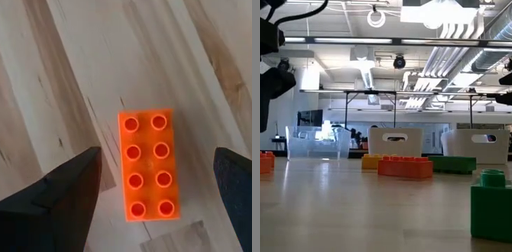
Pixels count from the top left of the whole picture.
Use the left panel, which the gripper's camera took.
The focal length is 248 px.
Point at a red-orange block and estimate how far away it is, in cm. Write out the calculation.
Position in the image: (149, 164)
Edges: (145, 110), (153, 220)
Apparent size = √((153 − 145)² + (220 − 110)²) = 110 px
Physical size ≈ 5.7 cm
Distance from the camera = focal length × physical size / apparent size = 248 × 5.7 / 110 = 12.9 cm
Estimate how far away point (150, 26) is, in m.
0.162
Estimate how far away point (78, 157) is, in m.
0.092
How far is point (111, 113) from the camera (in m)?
0.159
